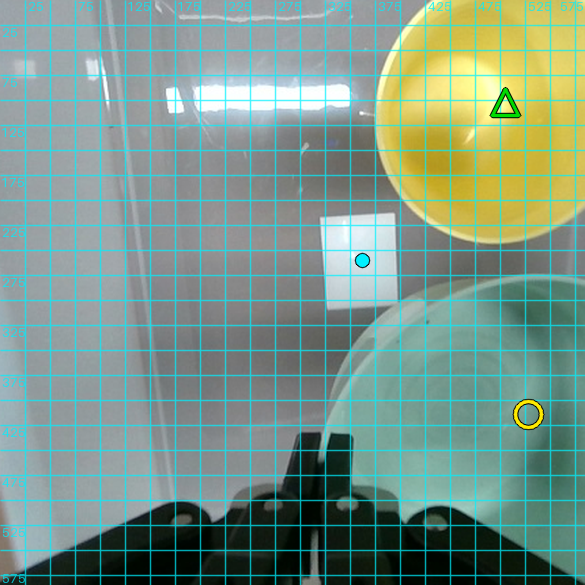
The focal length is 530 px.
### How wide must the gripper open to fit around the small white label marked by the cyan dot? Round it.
4 cm

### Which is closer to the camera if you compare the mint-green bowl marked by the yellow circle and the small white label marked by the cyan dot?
the mint-green bowl

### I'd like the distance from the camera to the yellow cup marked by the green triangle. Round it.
23 cm

